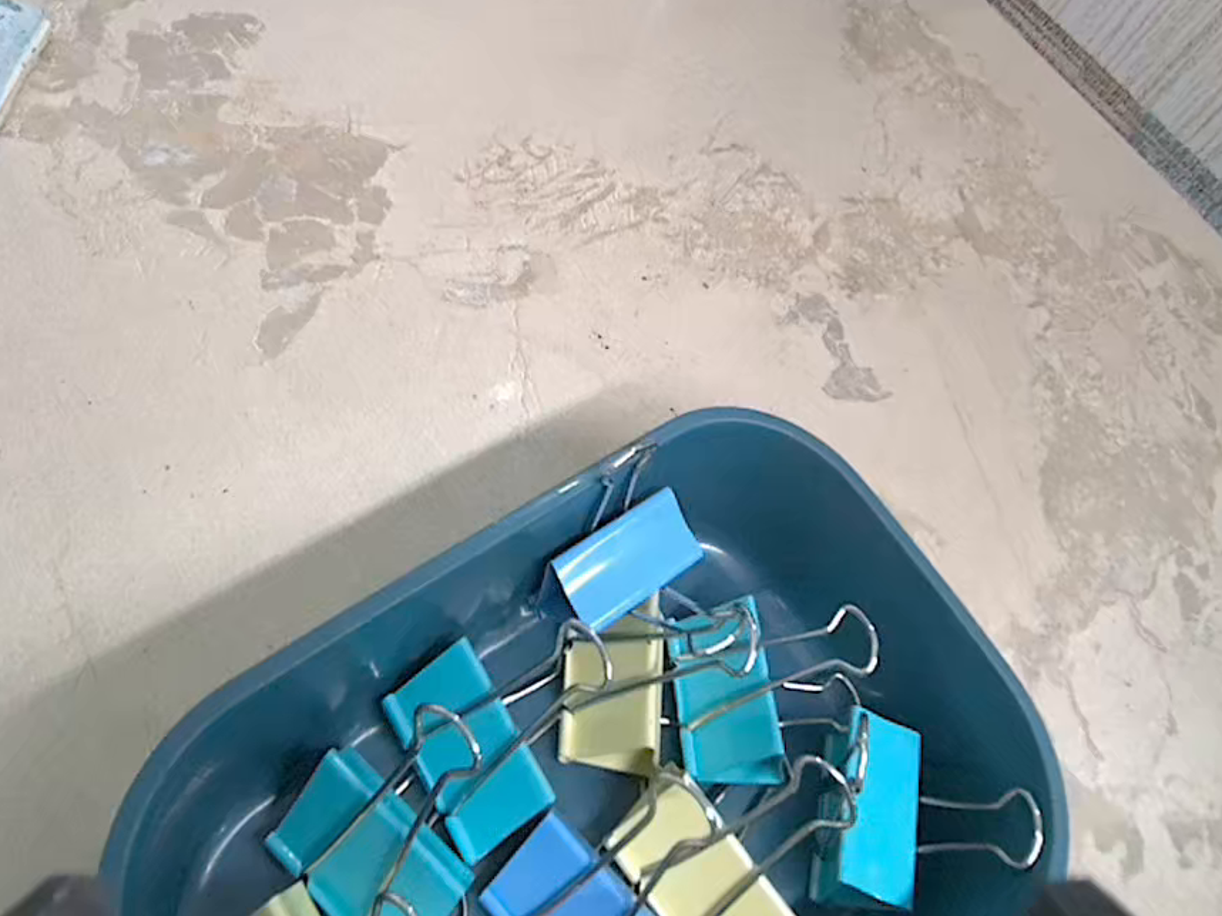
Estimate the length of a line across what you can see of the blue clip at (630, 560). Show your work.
Real size ≈ 4.7 cm
Opposite edges: (569, 601), (686, 524)
Size in pixels = √((686 - 569)² + (601 - 524)²) = 140 px
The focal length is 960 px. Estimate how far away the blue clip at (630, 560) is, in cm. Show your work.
Depth = focal length · real size / size in pixels = 960 · 4.7 / 140 = 32.2 cm
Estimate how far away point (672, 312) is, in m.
0.415
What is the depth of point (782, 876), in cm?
30.3
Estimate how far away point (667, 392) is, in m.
0.391
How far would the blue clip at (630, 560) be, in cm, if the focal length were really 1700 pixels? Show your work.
Depth = focal length · real size / size in pixels = 1700 · 4.7 / 140 = 57.1 cm
